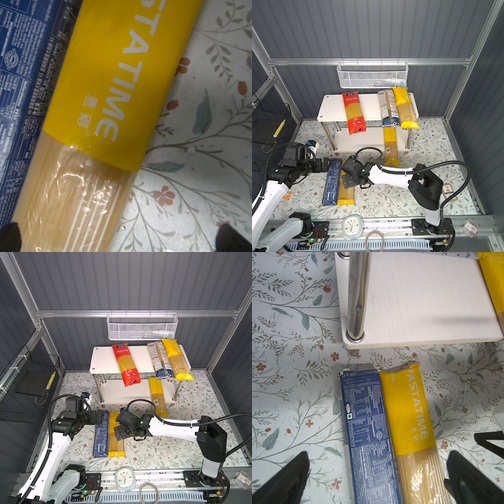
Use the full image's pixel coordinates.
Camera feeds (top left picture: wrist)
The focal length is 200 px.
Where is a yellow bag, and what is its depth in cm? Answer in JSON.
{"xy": [121, 71], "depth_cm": 13.3}
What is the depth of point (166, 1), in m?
0.13
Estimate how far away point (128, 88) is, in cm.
13.2
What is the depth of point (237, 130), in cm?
14.3
